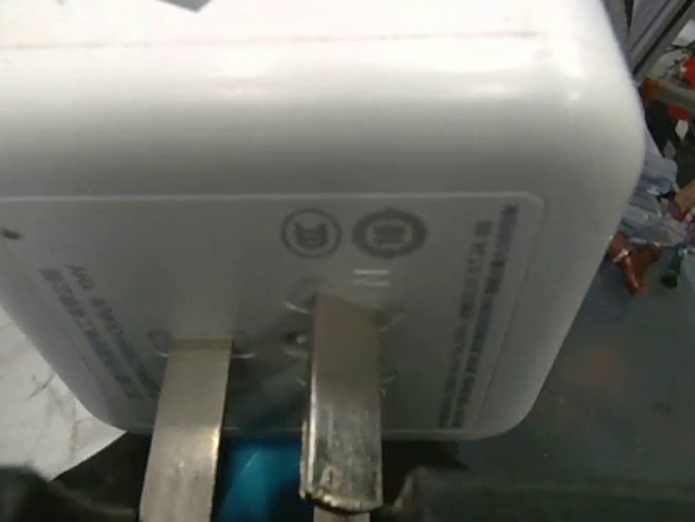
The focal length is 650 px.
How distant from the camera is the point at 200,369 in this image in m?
0.07

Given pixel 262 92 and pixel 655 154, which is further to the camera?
pixel 655 154

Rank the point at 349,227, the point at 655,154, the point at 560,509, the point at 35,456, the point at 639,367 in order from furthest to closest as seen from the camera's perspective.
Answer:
the point at 655,154
the point at 639,367
the point at 35,456
the point at 349,227
the point at 560,509

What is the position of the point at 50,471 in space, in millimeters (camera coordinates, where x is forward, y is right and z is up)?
(431, -202, -143)

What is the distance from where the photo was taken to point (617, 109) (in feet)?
0.16

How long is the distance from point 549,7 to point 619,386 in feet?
2.36

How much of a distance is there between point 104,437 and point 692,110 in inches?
51.05

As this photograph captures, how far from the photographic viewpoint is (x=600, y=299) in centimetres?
79.2

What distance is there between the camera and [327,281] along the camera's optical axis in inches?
2.45

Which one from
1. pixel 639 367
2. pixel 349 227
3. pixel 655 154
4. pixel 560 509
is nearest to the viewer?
pixel 560 509

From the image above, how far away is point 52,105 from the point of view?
0.153 feet

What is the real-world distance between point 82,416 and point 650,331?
640mm

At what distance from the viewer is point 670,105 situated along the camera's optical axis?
1330 mm

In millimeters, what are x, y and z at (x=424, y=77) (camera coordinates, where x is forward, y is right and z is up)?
(48, 6, 13)

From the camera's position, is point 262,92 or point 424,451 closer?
point 262,92

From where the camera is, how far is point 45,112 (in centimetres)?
4.7

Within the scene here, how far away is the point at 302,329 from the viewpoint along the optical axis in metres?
0.07

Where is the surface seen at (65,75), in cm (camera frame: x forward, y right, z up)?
(4.7, -2.1, 1.4)

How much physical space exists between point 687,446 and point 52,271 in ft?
2.46

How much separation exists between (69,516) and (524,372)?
54mm

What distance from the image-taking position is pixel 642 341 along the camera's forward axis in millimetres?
766
